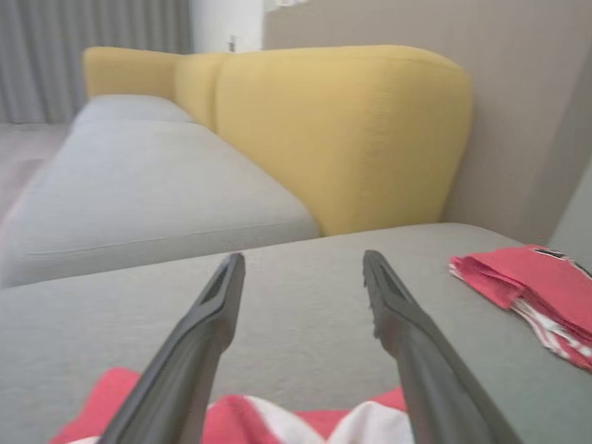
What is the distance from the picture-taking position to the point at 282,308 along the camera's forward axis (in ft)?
0.99

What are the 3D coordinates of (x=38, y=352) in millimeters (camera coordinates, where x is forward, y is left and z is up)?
(232, 207, -105)

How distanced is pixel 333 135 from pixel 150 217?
1.315 feet

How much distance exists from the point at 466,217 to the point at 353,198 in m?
0.32

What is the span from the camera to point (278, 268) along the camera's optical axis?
0.38 metres

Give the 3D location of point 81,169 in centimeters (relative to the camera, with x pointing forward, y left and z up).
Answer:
(68.9, 49.1, 12.1)

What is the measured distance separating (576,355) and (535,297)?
0.07 m

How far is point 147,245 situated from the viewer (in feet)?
1.62

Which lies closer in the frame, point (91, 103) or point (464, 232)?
point (464, 232)

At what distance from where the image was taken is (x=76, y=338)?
0.814ft

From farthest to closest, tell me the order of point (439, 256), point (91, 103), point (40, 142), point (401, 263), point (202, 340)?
point (40, 142)
point (91, 103)
point (439, 256)
point (401, 263)
point (202, 340)

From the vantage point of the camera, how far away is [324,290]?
0.34 metres

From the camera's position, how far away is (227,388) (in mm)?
217

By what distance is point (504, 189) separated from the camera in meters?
0.66

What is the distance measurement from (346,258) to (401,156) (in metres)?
0.30

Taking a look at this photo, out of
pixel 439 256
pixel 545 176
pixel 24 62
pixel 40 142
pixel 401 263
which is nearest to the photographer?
pixel 401 263

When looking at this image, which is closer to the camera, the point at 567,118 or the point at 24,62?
the point at 567,118

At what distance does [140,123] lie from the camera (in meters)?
1.24

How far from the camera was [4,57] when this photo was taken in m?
2.60

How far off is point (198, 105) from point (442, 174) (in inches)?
56.92

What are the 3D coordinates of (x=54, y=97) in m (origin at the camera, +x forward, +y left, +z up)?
(2.893, 2.322, 1.205)

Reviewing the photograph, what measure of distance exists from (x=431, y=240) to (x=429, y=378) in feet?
1.60

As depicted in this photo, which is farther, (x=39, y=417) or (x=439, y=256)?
(x=439, y=256)
